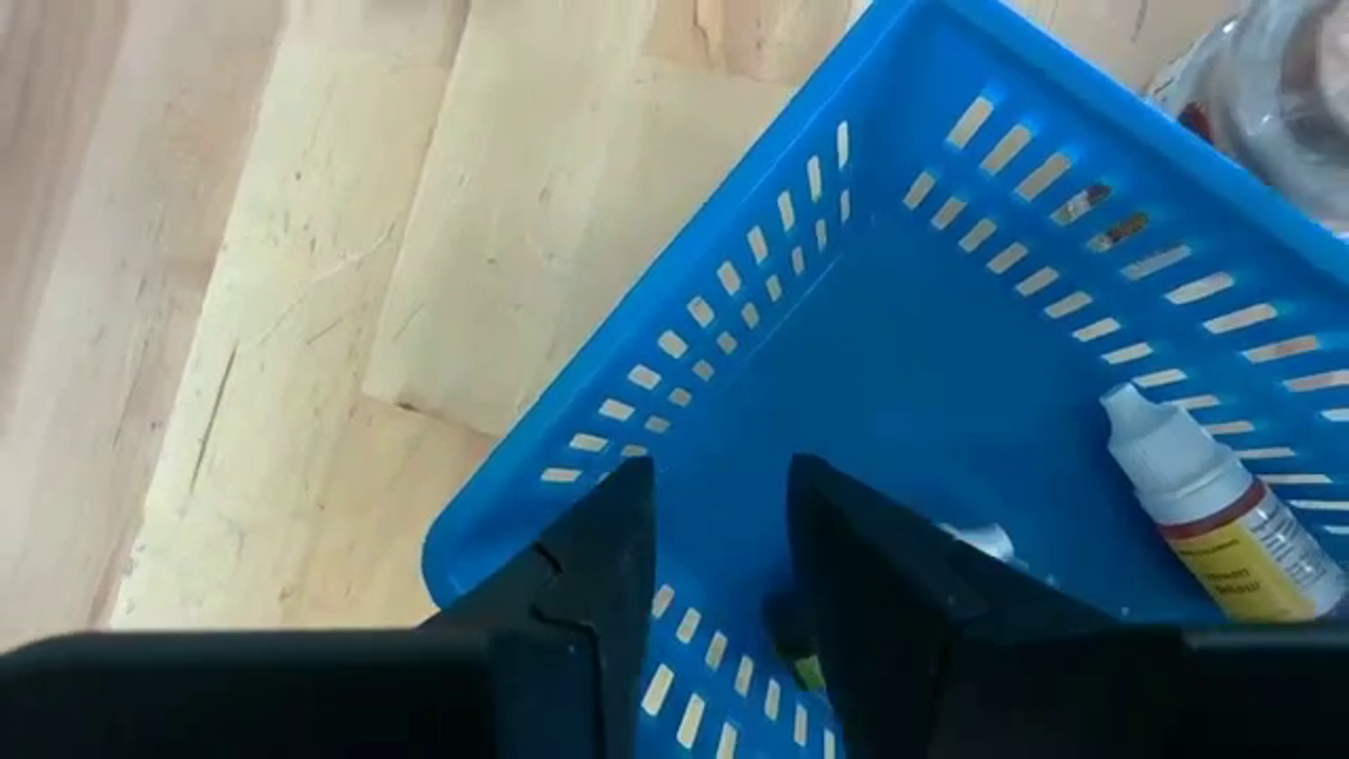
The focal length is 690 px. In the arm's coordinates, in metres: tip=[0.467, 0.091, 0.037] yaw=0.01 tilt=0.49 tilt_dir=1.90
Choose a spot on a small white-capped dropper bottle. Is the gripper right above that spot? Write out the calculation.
Small white-capped dropper bottle: pixel (1191, 502)
Spot straight below the gripper: (750, 483)
Error right in the picture ~ 0.080 m
Error up in the picture ~ -0.003 m
Picture right, in the arm's axes = (cos(yaw), sin(yaw)) = (cos(0.01), sin(0.01)) = (1.000, 0.010)
Picture up, in the arm's axes = (-sin(yaw), cos(yaw)) = (-0.010, 1.000)
Move = error right * picture right + error up * picture up = 0.080 * (1.000, 0.010) + (-0.003) * (-0.010, 1.000) = (0.080, -0.002) m
New position = tip + move = (0.467, 0.091) + (0.080, -0.002) = (0.547, 0.089) m
Length of the move = sqrt(0.080**2 + (-0.002)**2) = 0.080 m
Lined up (within 0.02 m)? 0.080 >= 0.02, so no
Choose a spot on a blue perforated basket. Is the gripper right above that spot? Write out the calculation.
Blue perforated basket: pixel (926, 275)
Spot straight below the gripper: (750, 483)
Error right in the picture ~ 0.037 m
Error up in the picture ~ 0.044 m
Picture right, in the arm's axes = (cos(yaw), sin(yaw)) = (cos(0.01), sin(0.01)) = (1.000, 0.010)
Picture up, in the arm's axes = (-sin(yaw), cos(yaw)) = (-0.010, 1.000)
Move = error right * picture right + error up * picture up = 0.037 * (1.000, 0.010) + 0.044 * (-0.010, 1.000) = (0.037, 0.044) m
New position = tip + move = (0.467, 0.091) + (0.037, 0.044) = (0.504, 0.135) m
Length of the move = sqrt(0.037**2 + 0.044**2) = 0.057 m
Lined up (within 0.02 m)? 0.057 >= 0.02, so no
